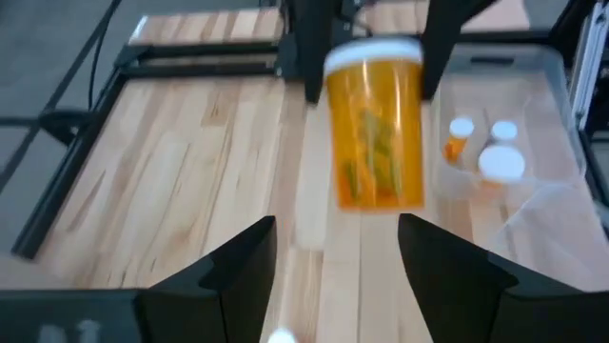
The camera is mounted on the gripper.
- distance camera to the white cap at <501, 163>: 0.330 metres
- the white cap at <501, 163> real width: 0.046 metres
